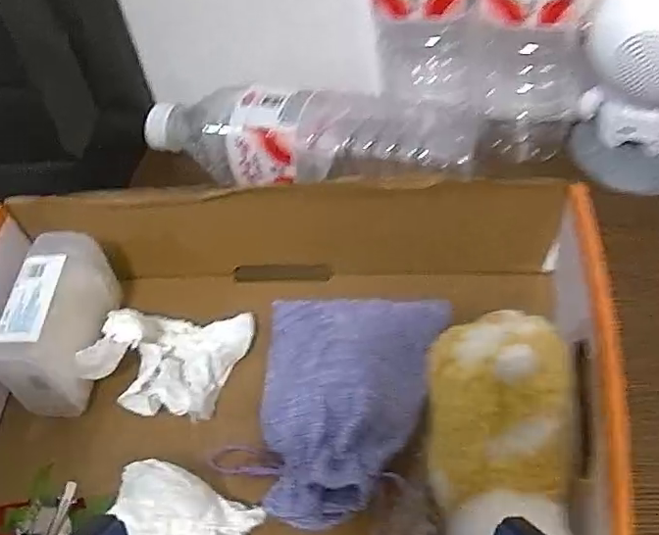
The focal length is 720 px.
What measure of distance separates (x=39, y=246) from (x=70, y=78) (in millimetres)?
115

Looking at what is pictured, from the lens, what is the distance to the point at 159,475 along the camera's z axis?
315 mm

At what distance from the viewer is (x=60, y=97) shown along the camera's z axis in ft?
1.37

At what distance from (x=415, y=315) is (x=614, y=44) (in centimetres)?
19.8

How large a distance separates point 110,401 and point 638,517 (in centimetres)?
28.1

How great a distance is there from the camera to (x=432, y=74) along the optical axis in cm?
44.3

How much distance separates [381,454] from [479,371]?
0.237ft

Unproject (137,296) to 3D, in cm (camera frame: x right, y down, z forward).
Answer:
(-11.7, 1.6, 43.5)

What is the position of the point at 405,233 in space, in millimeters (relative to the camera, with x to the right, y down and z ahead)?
(41, -19, 397)

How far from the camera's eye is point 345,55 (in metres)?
0.50

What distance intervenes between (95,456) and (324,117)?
0.23m

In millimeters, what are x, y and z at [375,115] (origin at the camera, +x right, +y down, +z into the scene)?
(27, -91, 430)

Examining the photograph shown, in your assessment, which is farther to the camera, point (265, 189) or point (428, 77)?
point (428, 77)

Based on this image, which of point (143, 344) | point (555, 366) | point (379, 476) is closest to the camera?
point (555, 366)

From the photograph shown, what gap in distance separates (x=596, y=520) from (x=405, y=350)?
0.13 meters

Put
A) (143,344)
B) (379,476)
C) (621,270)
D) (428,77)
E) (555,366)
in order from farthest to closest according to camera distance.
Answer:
(428,77)
(621,270)
(143,344)
(379,476)
(555,366)

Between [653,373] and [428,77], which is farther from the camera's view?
[428,77]

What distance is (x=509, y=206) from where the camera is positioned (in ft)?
1.23

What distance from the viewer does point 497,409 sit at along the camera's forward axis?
0.26 meters

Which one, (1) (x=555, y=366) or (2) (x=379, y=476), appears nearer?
(1) (x=555, y=366)

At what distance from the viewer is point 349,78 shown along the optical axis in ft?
1.69

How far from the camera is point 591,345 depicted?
0.31 m

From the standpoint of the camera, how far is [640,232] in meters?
0.42
